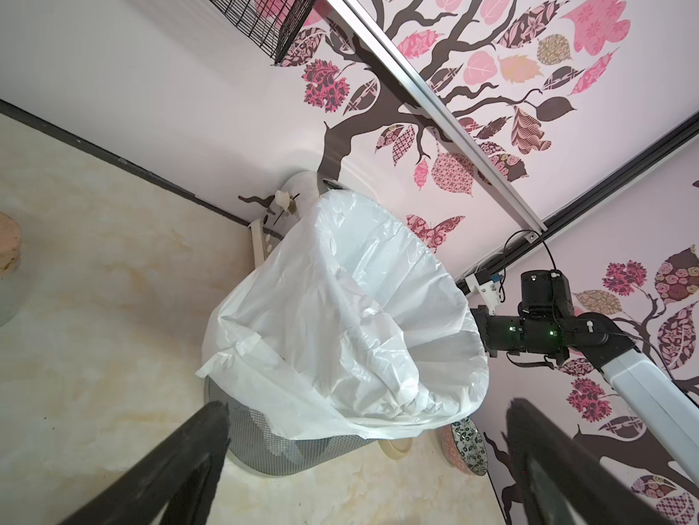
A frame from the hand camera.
estimated depth of the surface at column 673, row 67 ... 57cm
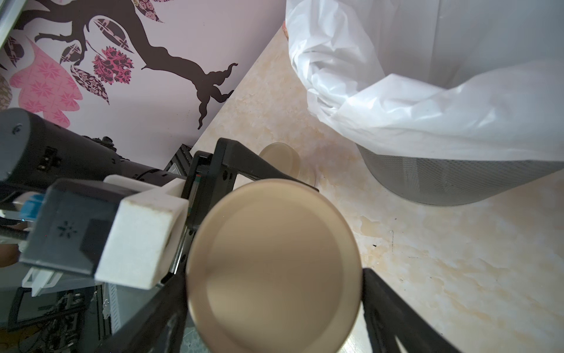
estimated depth of the surface at column 94, row 196 ... 7cm
